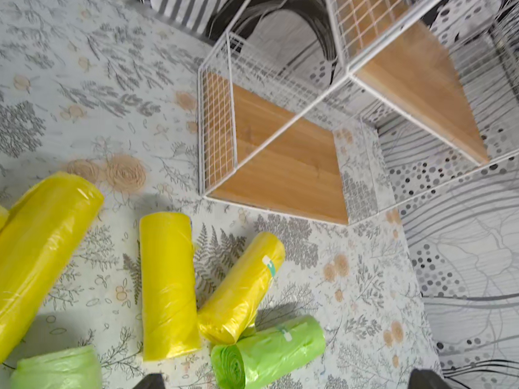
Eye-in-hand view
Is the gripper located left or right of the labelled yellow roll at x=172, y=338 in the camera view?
right
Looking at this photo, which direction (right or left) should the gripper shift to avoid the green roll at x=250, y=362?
right
